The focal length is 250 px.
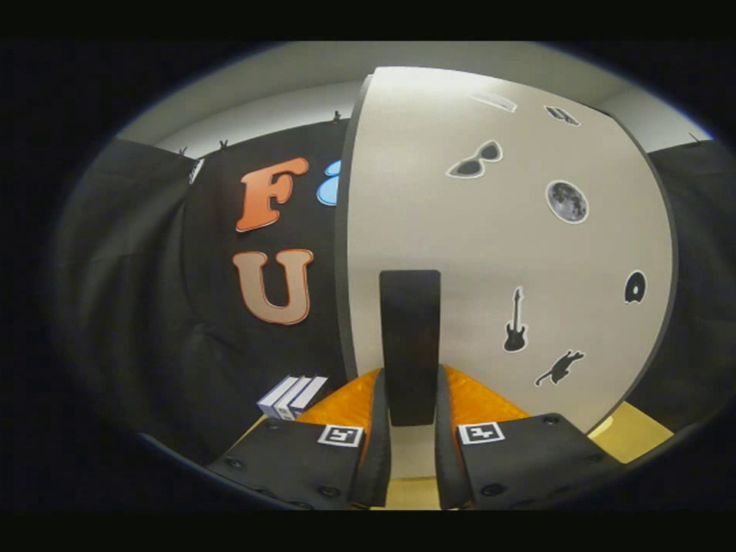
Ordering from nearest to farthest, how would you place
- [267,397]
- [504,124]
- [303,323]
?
[504,124]
[267,397]
[303,323]

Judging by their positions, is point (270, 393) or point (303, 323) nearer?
point (270, 393)

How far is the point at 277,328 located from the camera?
87.6 cm

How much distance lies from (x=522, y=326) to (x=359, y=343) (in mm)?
142

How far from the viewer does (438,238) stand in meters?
0.187

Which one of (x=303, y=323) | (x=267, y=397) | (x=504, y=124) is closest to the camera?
(x=504, y=124)

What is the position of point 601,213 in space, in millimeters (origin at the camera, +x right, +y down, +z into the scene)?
(226, -78, 161)

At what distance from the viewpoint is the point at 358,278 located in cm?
19.3

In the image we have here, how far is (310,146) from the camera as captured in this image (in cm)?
86.1

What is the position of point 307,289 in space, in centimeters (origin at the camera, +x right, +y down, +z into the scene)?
(-20.5, 5.0, 83.2)

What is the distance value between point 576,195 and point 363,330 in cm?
24.4

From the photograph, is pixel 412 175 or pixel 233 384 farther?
pixel 233 384

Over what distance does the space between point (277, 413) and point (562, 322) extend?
564 mm

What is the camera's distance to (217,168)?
0.950m

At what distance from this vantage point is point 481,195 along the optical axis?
181 millimetres

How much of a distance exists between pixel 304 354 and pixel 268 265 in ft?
1.270

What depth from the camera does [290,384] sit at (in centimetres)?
55.7

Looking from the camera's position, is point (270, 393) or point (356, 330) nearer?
point (356, 330)

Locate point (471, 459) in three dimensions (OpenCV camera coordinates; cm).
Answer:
(2.9, 6.6, 5.3)

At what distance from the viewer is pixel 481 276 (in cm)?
18.6

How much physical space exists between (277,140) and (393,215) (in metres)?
1.045

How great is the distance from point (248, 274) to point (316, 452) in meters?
0.933

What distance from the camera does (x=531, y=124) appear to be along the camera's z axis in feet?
0.548
